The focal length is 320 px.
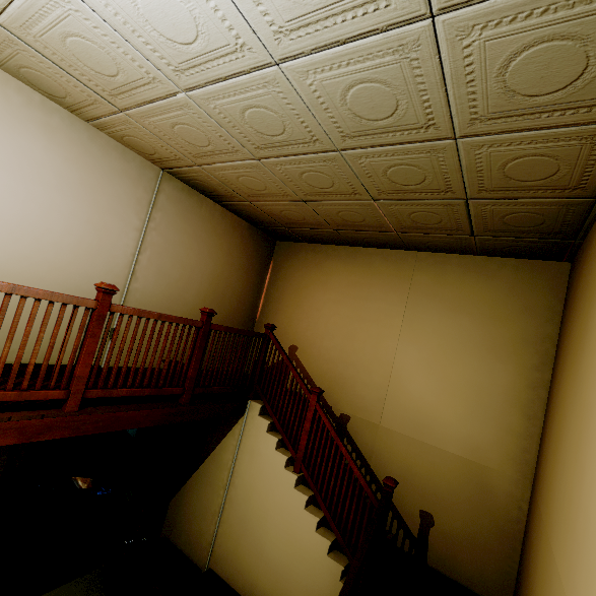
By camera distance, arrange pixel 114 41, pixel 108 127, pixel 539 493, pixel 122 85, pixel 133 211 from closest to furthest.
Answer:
pixel 114 41, pixel 122 85, pixel 539 493, pixel 108 127, pixel 133 211

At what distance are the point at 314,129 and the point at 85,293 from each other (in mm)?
3298

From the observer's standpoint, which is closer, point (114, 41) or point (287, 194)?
point (114, 41)

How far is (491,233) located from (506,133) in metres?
1.87

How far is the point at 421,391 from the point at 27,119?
5750 millimetres

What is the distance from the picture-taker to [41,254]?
3564 mm

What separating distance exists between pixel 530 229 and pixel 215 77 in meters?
3.51

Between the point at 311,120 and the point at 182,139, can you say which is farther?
the point at 182,139

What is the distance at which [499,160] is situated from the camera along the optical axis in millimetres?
2589

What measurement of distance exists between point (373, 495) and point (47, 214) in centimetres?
466

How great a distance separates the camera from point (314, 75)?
2.21 meters

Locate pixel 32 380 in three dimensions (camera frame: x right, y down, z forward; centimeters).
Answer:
(-258, 80, 318)

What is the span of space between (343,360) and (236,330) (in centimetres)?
219

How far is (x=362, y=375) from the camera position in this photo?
17.3 feet

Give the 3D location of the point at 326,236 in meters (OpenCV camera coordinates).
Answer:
(0.50, -1.08, 5.66)

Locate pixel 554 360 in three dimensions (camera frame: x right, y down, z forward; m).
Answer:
(3.16, 0.77, 3.98)

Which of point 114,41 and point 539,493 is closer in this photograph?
point 114,41

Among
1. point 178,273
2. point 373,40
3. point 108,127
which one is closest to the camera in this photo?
point 373,40

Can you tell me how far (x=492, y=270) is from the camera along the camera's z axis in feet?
15.2

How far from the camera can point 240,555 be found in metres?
4.09

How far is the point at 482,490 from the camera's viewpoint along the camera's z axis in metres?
4.15

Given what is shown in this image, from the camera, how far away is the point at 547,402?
12.9 ft

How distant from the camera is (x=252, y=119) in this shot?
9.41 ft
